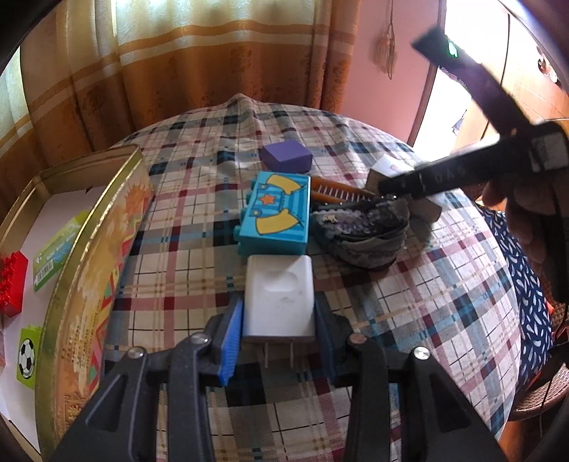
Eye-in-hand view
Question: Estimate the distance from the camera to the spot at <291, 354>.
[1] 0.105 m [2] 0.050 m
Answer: 1

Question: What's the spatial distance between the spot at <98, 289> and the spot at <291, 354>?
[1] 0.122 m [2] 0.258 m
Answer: 1

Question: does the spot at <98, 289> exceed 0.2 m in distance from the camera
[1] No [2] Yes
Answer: 1

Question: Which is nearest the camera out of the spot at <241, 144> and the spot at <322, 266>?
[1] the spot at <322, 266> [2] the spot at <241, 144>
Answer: 1

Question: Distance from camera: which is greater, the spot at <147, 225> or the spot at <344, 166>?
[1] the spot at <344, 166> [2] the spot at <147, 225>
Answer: 1

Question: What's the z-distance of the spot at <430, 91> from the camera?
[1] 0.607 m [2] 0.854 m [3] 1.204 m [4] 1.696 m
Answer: 1

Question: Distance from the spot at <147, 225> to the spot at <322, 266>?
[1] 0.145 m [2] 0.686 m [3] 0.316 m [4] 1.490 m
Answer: 1

